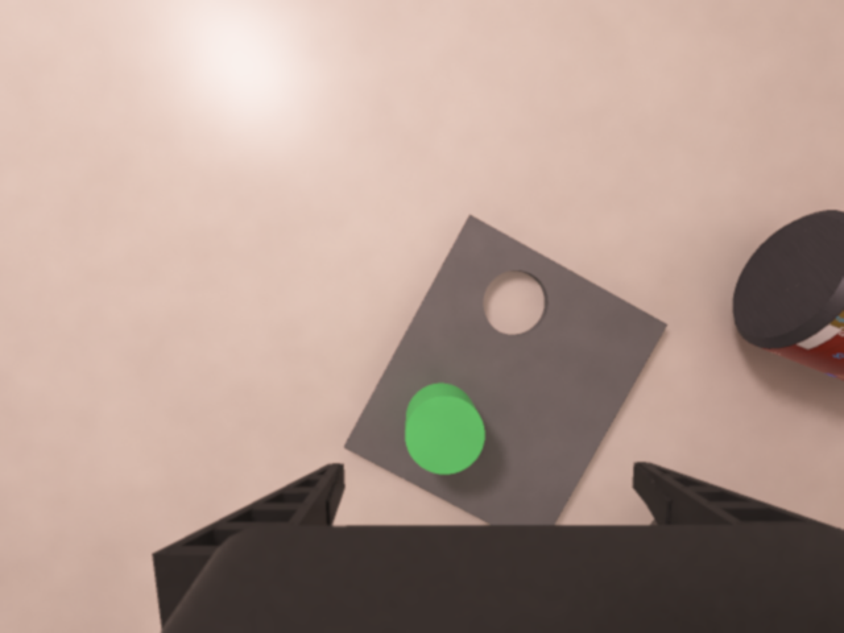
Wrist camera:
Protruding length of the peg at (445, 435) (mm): 32
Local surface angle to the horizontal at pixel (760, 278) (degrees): 90
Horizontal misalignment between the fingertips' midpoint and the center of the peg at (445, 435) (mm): 18
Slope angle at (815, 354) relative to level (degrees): 65
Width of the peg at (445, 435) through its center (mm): 40
